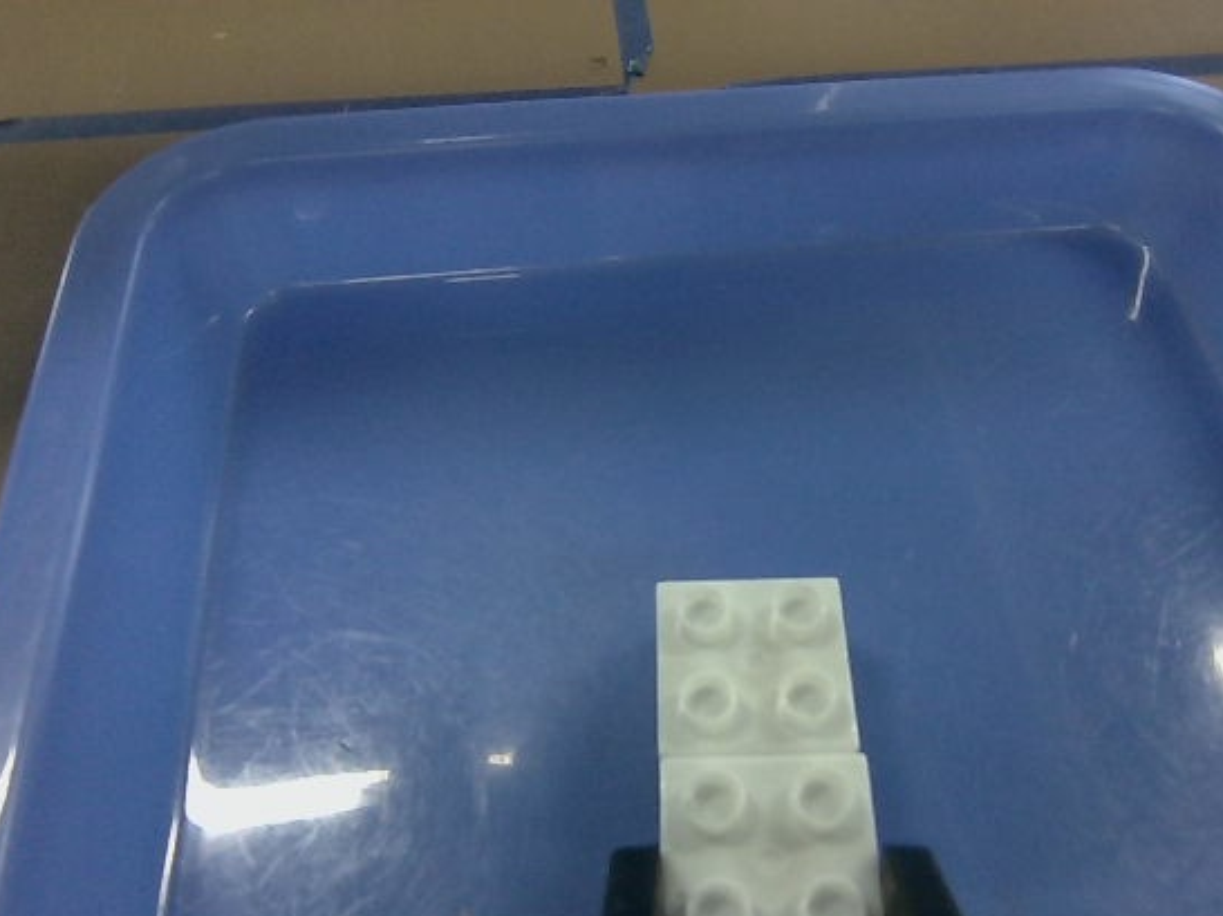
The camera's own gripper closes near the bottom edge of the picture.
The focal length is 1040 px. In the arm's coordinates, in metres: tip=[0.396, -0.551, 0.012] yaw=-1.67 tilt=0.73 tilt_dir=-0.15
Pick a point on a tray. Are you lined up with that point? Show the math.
Tray: pixel (1031, 357)
Going straight down, the gripper lands at: (771, 912)
Error right in the picture ≈ 0.068 m
Error up in the picture ≈ 0.126 m
Picture right, in the arm's axes = (cos(yaw), sin(yaw)) = (cos(-1.67), sin(-1.67)) = (-0.099, -0.995)
Picture up, in the arm's axes = (-sin(yaw), cos(yaw)) = (0.995, -0.099)
Move = error right × picture right + error up × picture up = 0.068 × (-0.099, -0.995) + 0.126 × (0.995, -0.099) = (0.119, -0.080) m
Goal = tip + move = (0.396, -0.551) + (0.119, -0.080) = (0.515, -0.631) m
Length of the move = √(0.119² + (-0.080)²) = 0.143 m
Lined up (within 0.02 m)? 0.143 ≥ 0.02, so no
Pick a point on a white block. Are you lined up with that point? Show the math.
White block: pixel (751, 655)
Going straight down, the gripper lands at: (771, 912)
Error right in the picture ≈ -0.002 m
Error up in the picture ≈ 0.039 m
Picture right, in the arm's axes = (cos(yaw), sin(yaw)) = (cos(-1.67), sin(-1.67)) = (-0.099, -0.995)
Picture up, in the arm's axes = (-sin(yaw), cos(yaw)) = (0.995, -0.099)
Move = error right × picture right + error up × picture up = -0.002 × (-0.099, -0.995) + 0.039 × (0.995, -0.099) = (0.039, -0.002) m
Goal = tip + move = (0.396, -0.551) + (0.039, -0.002) = (0.435, -0.553) m
Length of the move = √(0.039² + (-0.002)²) = 0.039 m
Lined up (within 0.02 m)? 0.039 ≥ 0.02, so no
